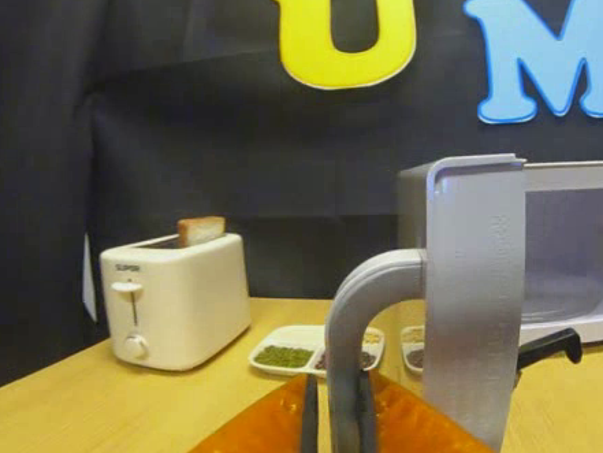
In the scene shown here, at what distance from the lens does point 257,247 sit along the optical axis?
0.88 metres

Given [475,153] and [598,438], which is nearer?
[598,438]

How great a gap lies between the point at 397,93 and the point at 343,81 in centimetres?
10.6

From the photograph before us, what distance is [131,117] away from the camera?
0.94 meters

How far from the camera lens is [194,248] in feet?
1.80

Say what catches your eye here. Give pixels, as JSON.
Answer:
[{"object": "door", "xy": [473, 292]}]

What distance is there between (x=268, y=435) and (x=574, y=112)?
2.639 ft

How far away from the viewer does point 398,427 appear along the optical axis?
10.7 centimetres

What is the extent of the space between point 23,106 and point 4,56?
0.13 metres

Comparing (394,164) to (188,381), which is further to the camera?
(394,164)

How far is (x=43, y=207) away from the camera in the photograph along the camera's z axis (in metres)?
0.85

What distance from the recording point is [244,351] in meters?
0.58

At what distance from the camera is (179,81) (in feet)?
2.94

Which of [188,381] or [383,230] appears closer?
[188,381]

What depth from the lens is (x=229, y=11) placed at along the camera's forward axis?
864mm

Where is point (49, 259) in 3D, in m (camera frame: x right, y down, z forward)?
(-0.550, 0.089, 0.868)

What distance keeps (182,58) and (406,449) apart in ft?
3.20

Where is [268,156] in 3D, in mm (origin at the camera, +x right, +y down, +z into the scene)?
(-65, -154, 859)
